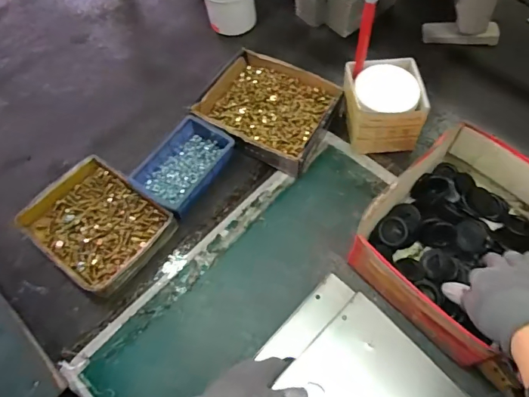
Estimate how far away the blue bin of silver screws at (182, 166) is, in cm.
65.2
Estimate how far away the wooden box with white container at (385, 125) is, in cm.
68.3
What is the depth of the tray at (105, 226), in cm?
60.5
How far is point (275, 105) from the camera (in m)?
0.694
